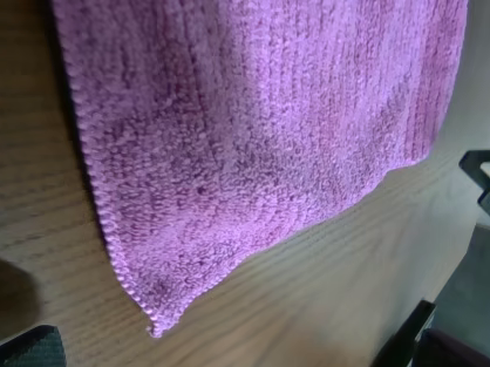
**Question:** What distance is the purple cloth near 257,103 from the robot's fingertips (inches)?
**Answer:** about 3.4in

